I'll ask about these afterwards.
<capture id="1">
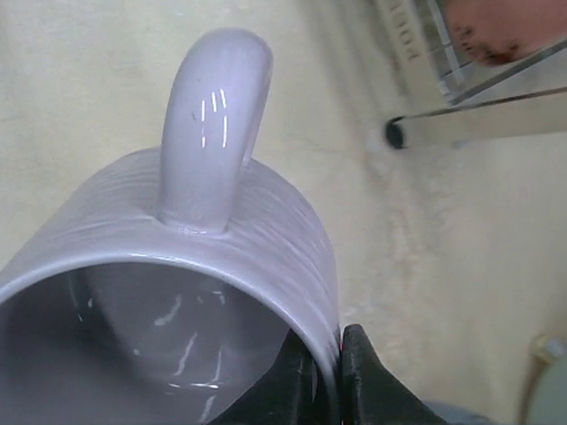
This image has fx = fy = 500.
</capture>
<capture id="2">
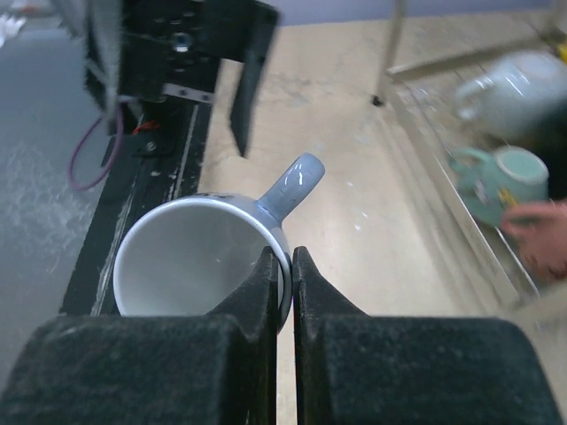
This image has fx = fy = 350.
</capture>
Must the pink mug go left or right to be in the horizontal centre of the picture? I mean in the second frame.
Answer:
left
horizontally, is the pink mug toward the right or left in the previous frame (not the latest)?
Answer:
right
